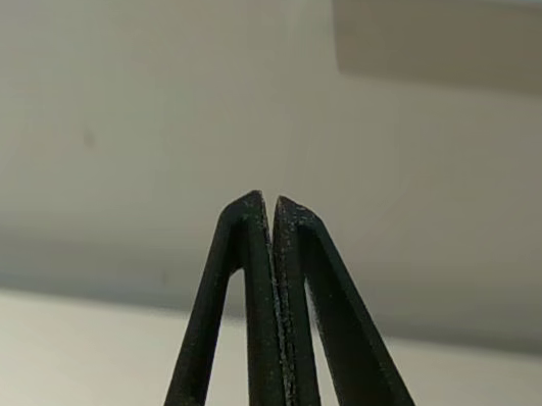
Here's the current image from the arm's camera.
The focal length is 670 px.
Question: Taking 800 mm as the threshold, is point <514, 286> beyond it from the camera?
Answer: No

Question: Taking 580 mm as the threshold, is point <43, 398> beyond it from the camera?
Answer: No

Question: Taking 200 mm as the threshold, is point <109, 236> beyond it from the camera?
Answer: Yes

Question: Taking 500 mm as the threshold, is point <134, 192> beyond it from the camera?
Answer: No

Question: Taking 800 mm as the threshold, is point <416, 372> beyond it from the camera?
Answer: No

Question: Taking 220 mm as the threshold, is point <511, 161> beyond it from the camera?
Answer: Yes

